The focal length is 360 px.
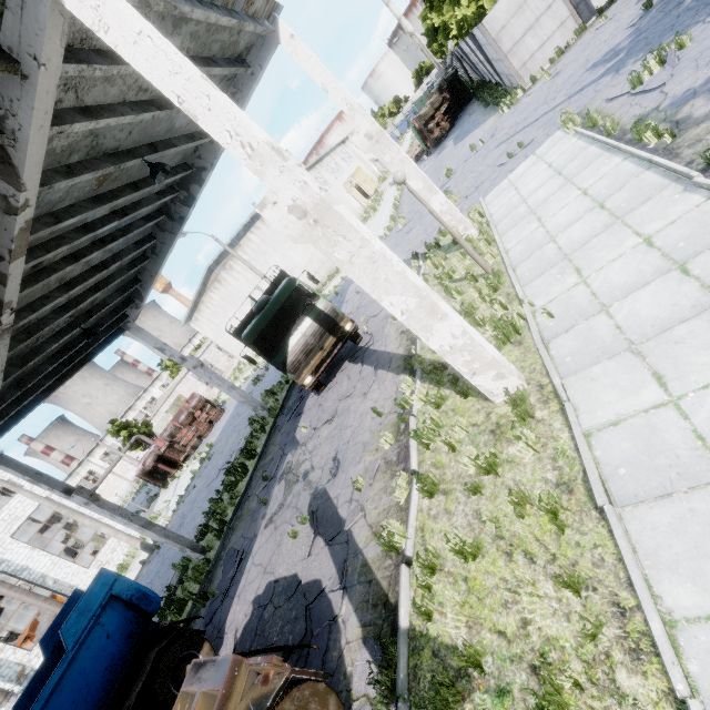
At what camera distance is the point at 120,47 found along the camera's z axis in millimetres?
3844

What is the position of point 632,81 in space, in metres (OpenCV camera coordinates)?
(7.34, -7.22, 9.38)

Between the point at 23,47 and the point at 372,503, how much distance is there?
325 inches

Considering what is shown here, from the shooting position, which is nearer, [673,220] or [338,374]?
[673,220]

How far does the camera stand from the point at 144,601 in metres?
7.74

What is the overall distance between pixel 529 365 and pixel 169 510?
26.1 meters

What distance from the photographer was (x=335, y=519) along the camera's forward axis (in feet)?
25.5

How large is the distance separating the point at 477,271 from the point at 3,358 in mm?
11664

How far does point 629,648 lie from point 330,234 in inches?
206

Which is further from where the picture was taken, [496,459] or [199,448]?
[199,448]

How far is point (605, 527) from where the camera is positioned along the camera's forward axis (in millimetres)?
3762

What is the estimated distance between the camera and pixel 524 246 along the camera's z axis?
28.3 ft

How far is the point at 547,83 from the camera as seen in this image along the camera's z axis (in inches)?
617

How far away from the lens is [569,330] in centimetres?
585

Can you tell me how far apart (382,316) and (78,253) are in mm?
9606

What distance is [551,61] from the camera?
17.0 meters

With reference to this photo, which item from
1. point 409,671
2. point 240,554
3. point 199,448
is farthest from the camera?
point 199,448

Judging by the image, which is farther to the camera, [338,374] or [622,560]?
[338,374]

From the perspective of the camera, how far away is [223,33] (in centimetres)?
771

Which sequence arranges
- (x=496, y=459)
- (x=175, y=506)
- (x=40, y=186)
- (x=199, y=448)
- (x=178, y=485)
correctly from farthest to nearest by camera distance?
(x=199, y=448) > (x=178, y=485) > (x=175, y=506) > (x=40, y=186) > (x=496, y=459)

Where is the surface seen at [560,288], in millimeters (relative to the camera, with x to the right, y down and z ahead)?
(3849, -1235, 6641)

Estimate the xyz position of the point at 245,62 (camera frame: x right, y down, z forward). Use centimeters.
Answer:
(-287, -769, 934)

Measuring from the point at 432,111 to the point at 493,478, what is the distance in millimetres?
31004
